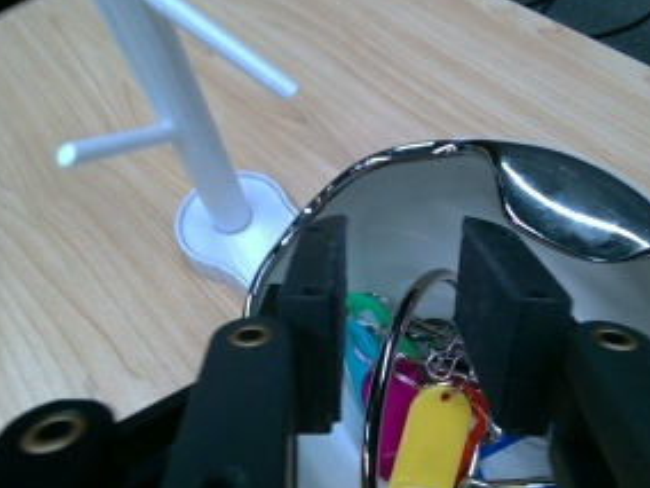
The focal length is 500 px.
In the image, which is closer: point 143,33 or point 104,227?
point 143,33

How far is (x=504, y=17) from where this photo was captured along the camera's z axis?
0.328 metres

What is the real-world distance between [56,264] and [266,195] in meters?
0.119

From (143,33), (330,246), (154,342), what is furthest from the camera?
(154,342)

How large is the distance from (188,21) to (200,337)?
14.1 cm

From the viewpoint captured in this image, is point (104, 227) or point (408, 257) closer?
point (408, 257)

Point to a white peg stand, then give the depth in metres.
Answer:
(188,140), 0.197 metres

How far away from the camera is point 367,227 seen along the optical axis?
0.160 metres

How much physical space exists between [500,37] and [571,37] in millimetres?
45

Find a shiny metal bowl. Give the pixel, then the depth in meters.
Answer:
[589,186], 0.113 meters

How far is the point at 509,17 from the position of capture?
32.7cm

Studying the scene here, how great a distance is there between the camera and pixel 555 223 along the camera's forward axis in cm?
11.3

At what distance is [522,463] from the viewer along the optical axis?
0.533ft

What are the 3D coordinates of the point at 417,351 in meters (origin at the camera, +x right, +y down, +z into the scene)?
(0.032, 0.036, 0.167)

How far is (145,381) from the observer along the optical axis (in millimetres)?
231

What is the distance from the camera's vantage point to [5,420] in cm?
23.2

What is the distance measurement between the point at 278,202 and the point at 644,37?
135.0 centimetres

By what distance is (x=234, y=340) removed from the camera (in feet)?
0.232

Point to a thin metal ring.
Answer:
(387,347)

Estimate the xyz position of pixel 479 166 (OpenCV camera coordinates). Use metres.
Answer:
(0.042, -0.021, 0.131)
